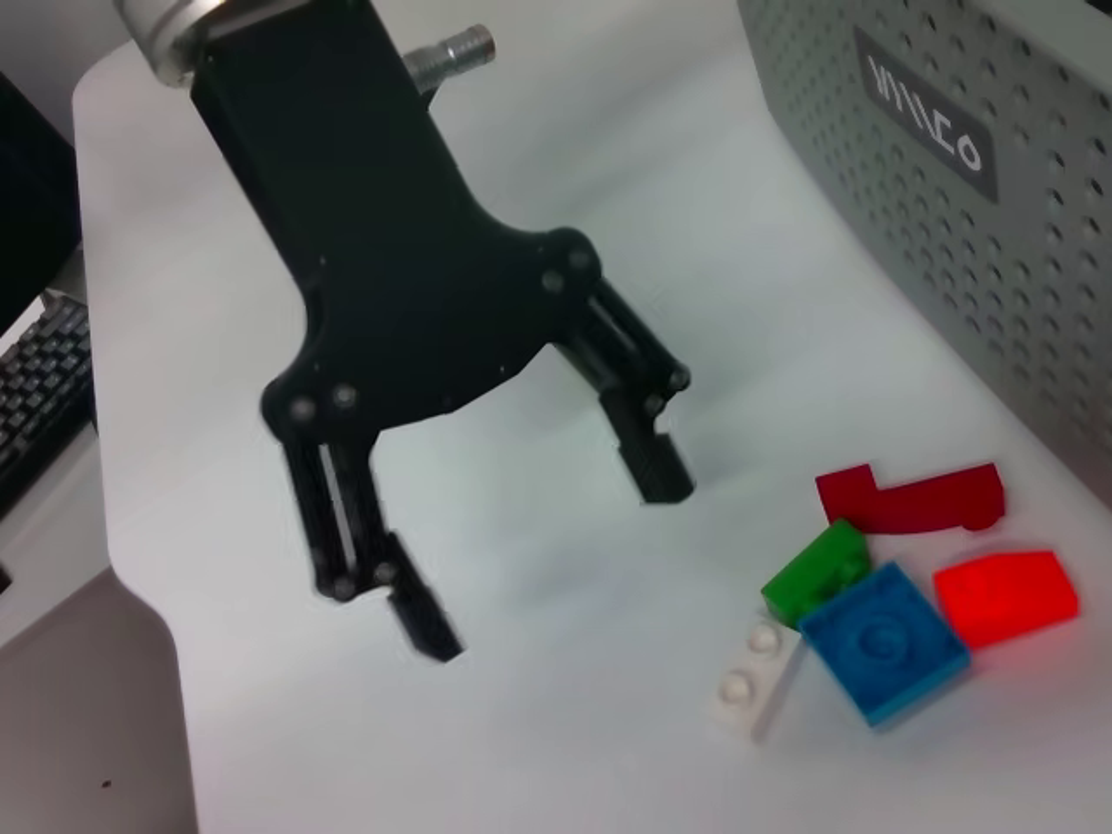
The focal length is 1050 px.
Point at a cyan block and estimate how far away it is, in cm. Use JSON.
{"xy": [890, 650], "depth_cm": 27.5}
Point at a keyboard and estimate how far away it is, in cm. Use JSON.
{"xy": [47, 365], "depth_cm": 82.9}
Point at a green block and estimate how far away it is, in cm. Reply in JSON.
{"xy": [831, 563], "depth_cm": 29.2}
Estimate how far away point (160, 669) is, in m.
0.81
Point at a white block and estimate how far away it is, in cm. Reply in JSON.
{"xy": [754, 681], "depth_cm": 29.2}
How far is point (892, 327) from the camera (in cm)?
34.1
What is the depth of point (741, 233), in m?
0.39
